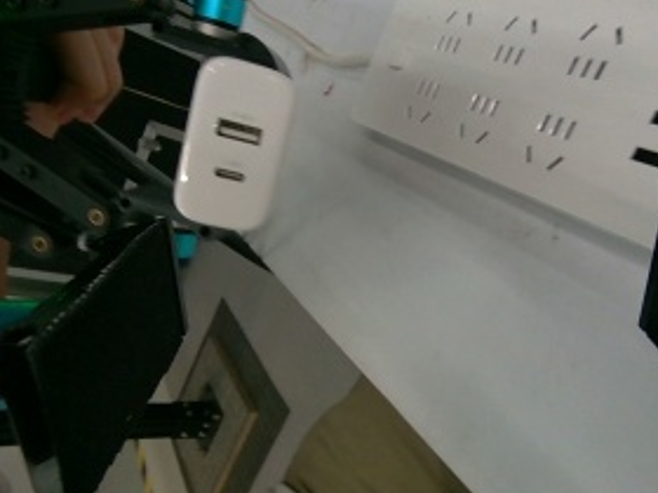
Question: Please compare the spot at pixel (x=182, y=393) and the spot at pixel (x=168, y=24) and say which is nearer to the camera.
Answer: The spot at pixel (x=168, y=24) is in front.

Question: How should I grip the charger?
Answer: Hold it gently by its smooth sides and keep the jaws away from its ports.

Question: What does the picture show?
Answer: A white charger with two USB ports appears beside a pale work surface with a multi-socket power strip on it, with black gripper parts and a person's hand also in view.

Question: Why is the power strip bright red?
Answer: The power strip isn't red; it is white or light grey.

